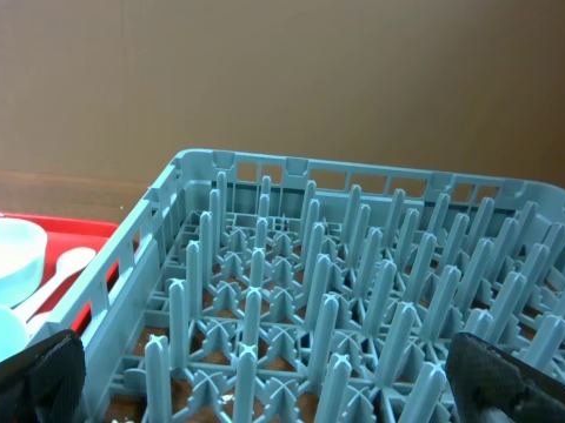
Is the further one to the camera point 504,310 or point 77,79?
point 77,79

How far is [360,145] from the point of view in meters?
0.602

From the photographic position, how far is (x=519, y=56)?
552 mm

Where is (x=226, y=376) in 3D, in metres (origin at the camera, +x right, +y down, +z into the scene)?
(-0.044, 0.128, 0.293)

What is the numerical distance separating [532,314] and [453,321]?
124 mm

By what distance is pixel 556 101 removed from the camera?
1.904 ft

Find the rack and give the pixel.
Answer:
(304, 293)

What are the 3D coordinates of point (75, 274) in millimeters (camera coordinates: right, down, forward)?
(-214, 65, 384)

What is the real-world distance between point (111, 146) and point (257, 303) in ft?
1.364

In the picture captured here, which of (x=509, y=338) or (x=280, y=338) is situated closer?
(x=280, y=338)

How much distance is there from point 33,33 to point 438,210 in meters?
0.606

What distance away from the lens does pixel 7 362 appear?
7.1 centimetres

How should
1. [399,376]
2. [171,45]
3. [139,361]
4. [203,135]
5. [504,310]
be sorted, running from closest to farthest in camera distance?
[139,361]
[399,376]
[504,310]
[171,45]
[203,135]

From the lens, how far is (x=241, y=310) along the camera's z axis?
357 mm

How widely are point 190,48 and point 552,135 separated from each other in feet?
1.849

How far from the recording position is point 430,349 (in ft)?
1.103

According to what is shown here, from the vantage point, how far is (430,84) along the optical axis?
0.564m

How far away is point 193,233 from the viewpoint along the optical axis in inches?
18.20
